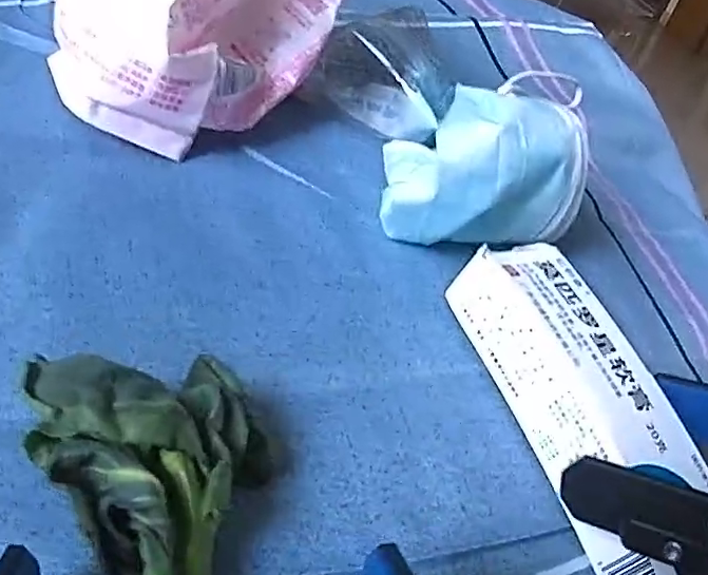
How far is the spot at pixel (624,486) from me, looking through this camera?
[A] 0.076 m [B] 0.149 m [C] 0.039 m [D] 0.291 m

B

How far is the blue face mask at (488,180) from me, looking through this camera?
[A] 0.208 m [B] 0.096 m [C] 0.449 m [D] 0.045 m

A

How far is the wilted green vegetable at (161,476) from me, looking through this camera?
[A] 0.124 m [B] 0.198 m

A

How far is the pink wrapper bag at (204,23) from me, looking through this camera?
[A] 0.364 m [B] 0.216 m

B

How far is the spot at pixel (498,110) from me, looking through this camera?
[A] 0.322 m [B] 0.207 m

B

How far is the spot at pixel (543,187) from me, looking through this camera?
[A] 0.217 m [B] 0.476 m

A

